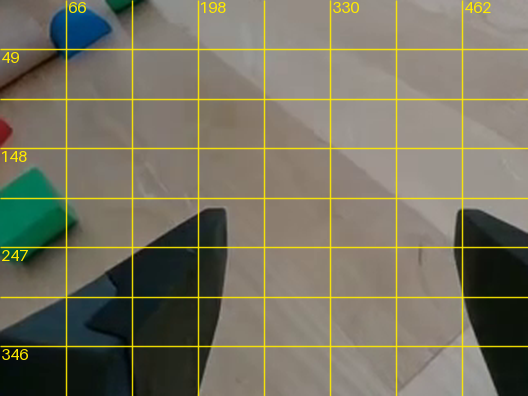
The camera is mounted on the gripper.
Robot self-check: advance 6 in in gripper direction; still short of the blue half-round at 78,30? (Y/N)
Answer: Y
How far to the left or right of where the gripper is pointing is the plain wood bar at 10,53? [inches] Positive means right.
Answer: -7.9
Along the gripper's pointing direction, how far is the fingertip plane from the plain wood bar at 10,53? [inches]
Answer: 10.2
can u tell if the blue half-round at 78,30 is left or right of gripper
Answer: left
